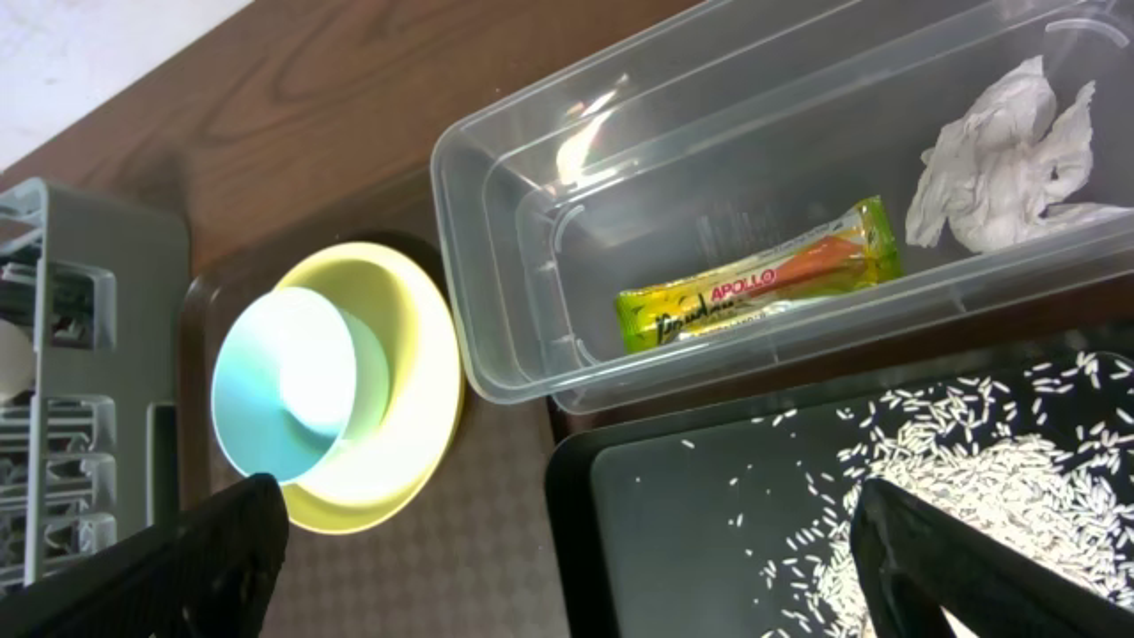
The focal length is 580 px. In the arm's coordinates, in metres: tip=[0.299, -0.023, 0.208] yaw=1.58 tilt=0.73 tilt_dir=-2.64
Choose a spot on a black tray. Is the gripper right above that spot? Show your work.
Black tray: pixel (663, 578)
Going straight down, the gripper lands at: (730, 463)
Offset right in the image ≈ -0.036 m
Offset up in the image ≈ -0.059 m
Image right, in the arm's axes = (cos(yaw), sin(yaw)) = (cos(1.58), sin(1.58)) = (-0.009, 1.000)
Image up, in the arm's axes = (-sin(yaw), cos(yaw)) = (-1.000, -0.009)
Move = offset right × image right + offset up × image up = -0.036 × (-0.009, 1.000) + (-0.059) × (-1.000, -0.009) = (0.059, -0.035) m
Target = tip + move = (0.299, -0.023) + (0.059, -0.035) = (0.358, -0.058) m
Distance to move = √(0.059² + (-0.035)²) = 0.069 m
Lined up (within 0.02 m)? 0.069 ≥ 0.02, so no
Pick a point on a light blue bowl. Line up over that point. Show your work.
Light blue bowl: pixel (302, 357)
Going straight down, the gripper lands at: (730, 463)
Offset right in the image ≈ -0.280 m
Offset up in the image ≈ 0.064 m
Image right, in the arm's axes = (cos(yaw), sin(yaw)) = (cos(1.58), sin(1.58)) = (-0.009, 1.000)
Image up, in the arm's axes = (-sin(yaw), cos(yaw)) = (-1.000, -0.009)
Move = offset right × image right + offset up × image up = -0.280 × (-0.009, 1.000) + 0.064 × (-1.000, -0.009) = (-0.061, -0.281) m
Target = tip + move = (0.299, -0.023) + (-0.061, -0.281) = (0.238, -0.304) m
Distance to move = √((-0.061)² + (-0.281)²) = 0.288 m
Already lined up (within 0.02 m)? 0.288 ≥ 0.02, so no
